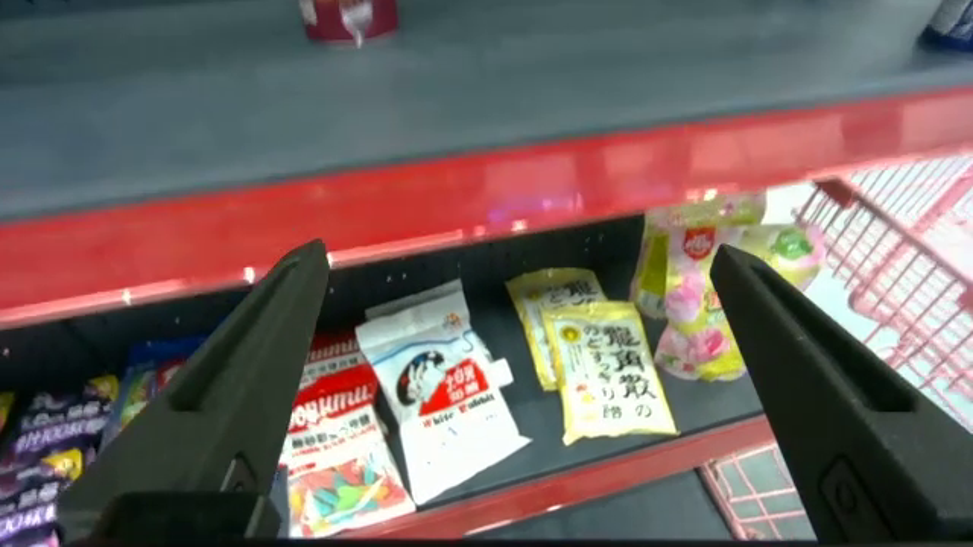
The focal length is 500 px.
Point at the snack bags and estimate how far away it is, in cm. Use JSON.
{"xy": [610, 365], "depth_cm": 61.6}
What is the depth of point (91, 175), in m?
0.219
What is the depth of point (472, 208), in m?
0.237
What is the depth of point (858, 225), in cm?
59.4
